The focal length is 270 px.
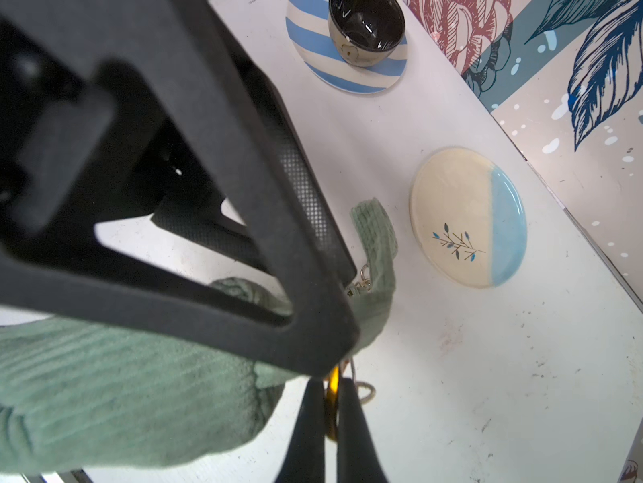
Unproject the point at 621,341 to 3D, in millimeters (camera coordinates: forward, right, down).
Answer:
(453, 518, 162)

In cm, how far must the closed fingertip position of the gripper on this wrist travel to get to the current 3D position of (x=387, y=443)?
30.4

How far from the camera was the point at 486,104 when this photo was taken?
508mm

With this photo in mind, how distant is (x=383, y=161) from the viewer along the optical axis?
1.325 feet

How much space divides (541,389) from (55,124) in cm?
55.9

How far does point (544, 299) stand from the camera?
0.429 metres

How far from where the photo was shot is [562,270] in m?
0.451

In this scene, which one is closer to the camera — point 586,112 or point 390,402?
point 390,402

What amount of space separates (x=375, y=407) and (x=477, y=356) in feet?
0.546

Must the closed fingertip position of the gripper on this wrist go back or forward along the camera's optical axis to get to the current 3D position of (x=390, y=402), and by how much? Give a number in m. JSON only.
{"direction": "forward", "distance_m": 0.243}

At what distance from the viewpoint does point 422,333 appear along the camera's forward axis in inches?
14.43

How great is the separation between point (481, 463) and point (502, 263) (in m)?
0.258

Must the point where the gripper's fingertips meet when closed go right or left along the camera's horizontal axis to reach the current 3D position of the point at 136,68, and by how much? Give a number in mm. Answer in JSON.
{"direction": "left", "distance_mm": 30}

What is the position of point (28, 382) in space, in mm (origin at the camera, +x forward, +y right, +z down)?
(74, -77, 34)

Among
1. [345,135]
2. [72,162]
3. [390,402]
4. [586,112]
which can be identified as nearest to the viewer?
[72,162]

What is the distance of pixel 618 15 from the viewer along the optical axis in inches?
13.66

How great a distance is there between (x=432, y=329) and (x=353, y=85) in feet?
1.153

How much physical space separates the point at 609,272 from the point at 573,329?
14.7 cm

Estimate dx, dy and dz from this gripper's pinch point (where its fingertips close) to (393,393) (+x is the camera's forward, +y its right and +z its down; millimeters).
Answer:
(246, 88, 129)

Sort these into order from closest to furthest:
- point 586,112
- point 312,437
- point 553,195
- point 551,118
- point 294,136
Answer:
point 312,437 → point 294,136 → point 586,112 → point 551,118 → point 553,195

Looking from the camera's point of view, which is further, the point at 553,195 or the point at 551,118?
the point at 553,195

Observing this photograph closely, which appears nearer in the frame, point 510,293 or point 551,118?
point 510,293

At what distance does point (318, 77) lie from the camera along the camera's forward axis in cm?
39.9

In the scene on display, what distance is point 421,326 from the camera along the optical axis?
36.8 cm

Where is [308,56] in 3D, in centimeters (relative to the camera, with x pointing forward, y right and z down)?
(39.9, -1.9, -25.6)

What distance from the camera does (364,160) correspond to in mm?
396

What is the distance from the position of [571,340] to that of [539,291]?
0.293 feet
